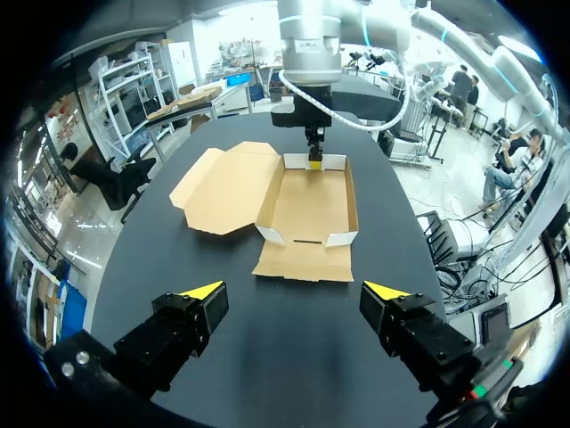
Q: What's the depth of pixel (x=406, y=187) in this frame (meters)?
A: around 1.444 m
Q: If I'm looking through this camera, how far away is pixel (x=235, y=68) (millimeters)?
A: around 3014 mm
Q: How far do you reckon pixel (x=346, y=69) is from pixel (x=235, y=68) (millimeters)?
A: around 2410 mm
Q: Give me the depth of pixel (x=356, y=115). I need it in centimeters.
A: around 107.1 cm
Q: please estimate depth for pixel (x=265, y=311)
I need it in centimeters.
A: around 23.8 cm
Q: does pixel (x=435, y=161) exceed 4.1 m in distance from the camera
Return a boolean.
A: false
